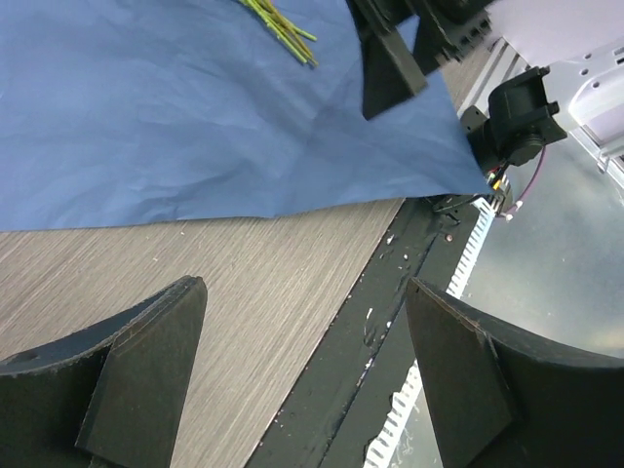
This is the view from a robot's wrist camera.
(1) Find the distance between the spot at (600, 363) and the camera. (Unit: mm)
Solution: 64 mm.
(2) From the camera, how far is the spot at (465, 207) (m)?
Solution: 0.525 m.
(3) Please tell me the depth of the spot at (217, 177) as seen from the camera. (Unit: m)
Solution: 0.389 m.
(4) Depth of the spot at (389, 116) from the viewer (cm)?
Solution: 50.2 cm.
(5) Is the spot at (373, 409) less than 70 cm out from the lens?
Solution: Yes.
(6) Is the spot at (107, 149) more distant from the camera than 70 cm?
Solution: No.
